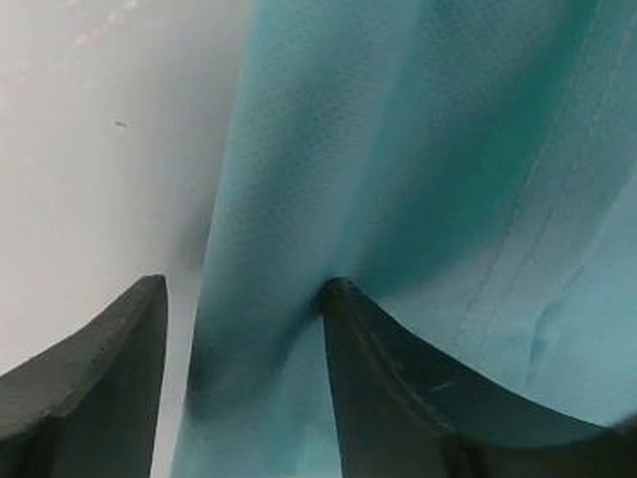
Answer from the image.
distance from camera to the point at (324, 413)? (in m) About 0.173 m.
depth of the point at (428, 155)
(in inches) About 5.6 in.
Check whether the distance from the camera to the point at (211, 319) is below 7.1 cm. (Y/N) N.
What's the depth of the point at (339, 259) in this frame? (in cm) About 14.9 cm.
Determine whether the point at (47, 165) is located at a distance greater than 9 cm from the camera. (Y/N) Y.
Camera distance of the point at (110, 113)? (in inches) About 5.6 in.
